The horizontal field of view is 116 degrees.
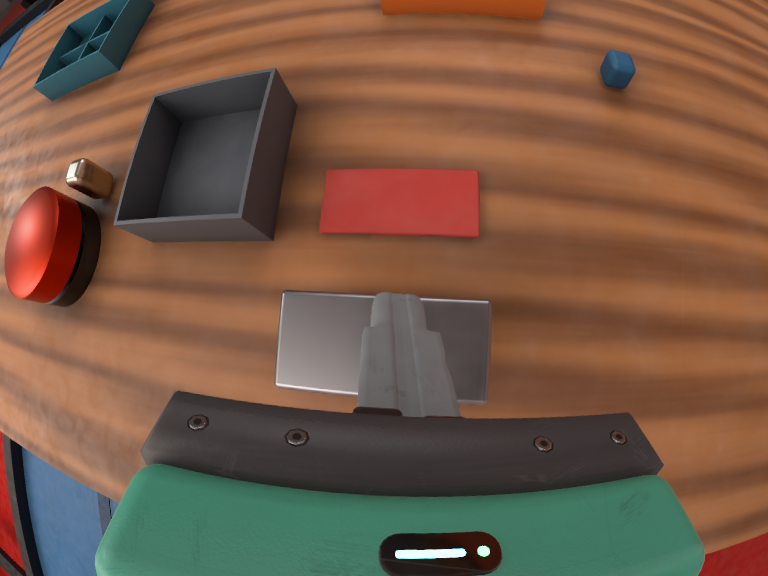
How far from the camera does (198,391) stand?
0.836ft

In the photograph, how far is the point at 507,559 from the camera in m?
0.046

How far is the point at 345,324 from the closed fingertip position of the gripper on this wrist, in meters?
0.042

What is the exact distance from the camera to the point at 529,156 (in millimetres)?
252

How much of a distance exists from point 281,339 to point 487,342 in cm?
10.9

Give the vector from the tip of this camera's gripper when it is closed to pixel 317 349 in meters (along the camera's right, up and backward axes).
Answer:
(-0.040, -0.021, -0.033)

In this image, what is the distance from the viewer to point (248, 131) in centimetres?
28.3

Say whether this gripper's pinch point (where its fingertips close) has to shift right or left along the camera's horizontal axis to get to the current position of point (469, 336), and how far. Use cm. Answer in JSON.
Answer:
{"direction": "right", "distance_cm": 3.8}

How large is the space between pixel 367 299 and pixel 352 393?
5.0 centimetres

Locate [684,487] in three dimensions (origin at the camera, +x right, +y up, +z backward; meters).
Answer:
(0.223, -0.148, -0.192)

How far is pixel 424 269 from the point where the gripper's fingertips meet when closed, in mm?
89

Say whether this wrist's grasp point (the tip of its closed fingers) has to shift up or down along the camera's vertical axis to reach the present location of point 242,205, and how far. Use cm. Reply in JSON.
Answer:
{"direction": "up", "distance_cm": 6.2}

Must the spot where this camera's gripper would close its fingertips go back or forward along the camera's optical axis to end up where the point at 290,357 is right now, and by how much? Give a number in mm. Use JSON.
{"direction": "forward", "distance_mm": 34}

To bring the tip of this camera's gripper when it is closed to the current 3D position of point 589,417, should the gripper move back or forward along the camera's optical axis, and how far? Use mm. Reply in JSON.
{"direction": "back", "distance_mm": 86}

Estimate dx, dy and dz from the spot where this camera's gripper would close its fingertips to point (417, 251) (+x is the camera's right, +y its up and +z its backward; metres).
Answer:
(0.017, 0.035, -0.086)

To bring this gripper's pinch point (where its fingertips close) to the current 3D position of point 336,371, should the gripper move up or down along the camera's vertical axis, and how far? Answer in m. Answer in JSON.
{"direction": "down", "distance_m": 0.032}

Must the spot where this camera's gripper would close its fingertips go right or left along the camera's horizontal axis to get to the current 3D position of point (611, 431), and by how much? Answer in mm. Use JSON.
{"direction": "right", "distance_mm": 48}

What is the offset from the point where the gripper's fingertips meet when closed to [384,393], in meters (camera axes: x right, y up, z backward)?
(-0.005, -0.018, 0.064)

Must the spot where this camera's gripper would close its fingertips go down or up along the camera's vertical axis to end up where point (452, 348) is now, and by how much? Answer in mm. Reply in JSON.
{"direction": "down", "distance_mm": 19}
